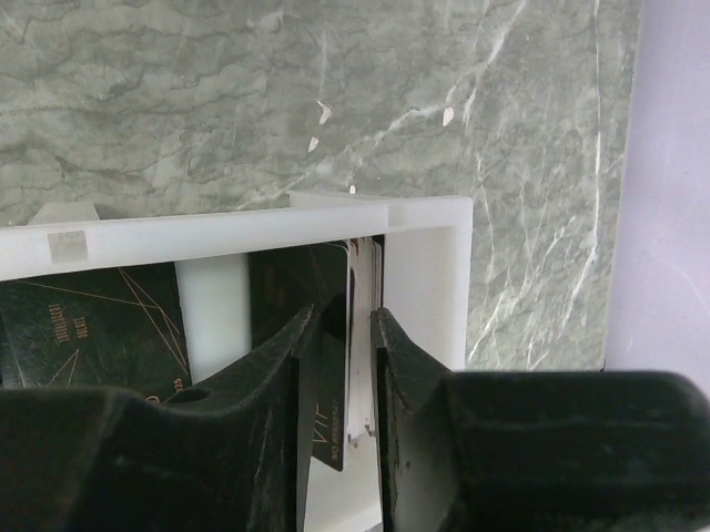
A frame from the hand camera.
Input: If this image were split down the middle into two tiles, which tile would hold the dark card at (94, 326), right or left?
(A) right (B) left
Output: B
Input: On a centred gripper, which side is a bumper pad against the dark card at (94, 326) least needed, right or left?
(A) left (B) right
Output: B
